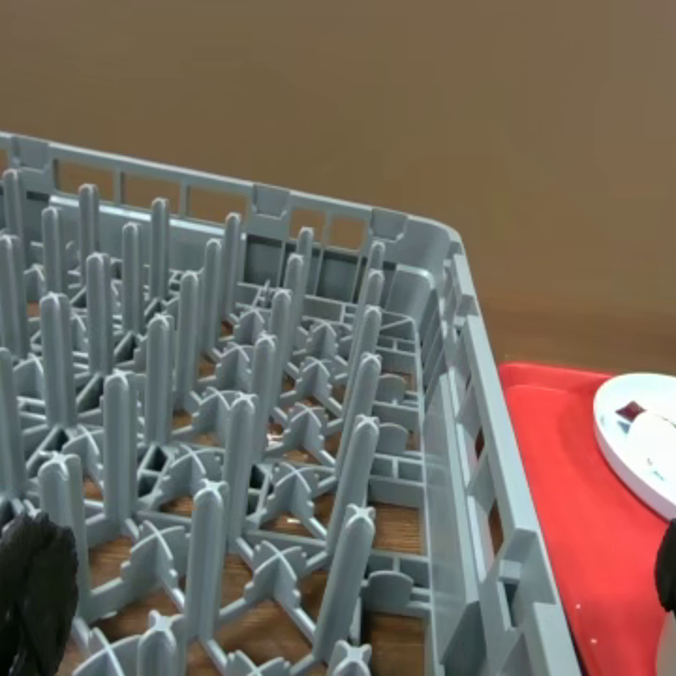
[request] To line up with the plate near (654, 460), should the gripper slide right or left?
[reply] right
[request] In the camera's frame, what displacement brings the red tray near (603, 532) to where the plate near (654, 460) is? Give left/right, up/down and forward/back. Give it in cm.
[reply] 5.9 centimeters to the right, 3.0 centimeters up, 6.2 centimeters forward
